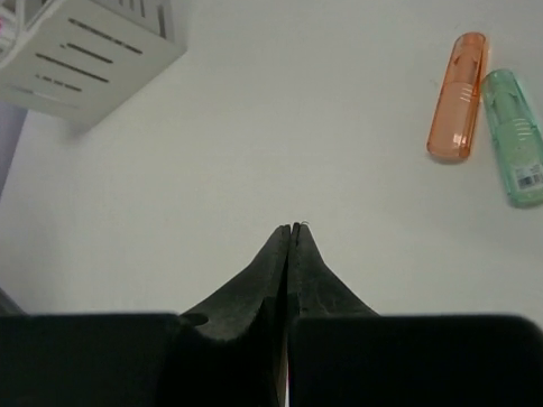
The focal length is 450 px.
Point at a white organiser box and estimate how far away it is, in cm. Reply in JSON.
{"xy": [88, 0], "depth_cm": 40.0}
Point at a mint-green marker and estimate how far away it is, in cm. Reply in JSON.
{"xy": [532, 182], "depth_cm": 24.2}
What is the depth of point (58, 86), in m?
0.493
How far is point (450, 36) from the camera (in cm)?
30.4
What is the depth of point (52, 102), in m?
0.513
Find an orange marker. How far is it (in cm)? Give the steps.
Position in the image: (449, 142)
Edges: (445, 159), (477, 33)
Size in pixels = √((477 - 445)² + (159 - 33)²) = 130 px
Actual size ≈ 8.4 cm
Depth = focal length · actual size / size in pixels = 450 · 8.4 / 130 = 29.1 cm
